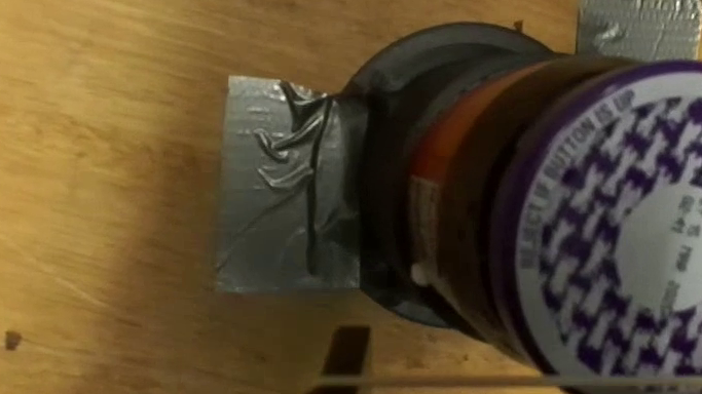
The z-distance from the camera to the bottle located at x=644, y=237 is 0.13 m.
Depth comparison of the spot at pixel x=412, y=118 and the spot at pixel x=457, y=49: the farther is the spot at pixel x=457, y=49.
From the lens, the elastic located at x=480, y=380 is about 0.26 m away.
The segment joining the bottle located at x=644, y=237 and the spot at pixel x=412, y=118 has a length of 0.10 m.
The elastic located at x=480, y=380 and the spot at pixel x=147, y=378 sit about 0.11 m from each other.
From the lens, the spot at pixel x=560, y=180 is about 0.13 m away.
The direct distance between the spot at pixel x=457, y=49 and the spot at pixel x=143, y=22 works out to 0.10 m.
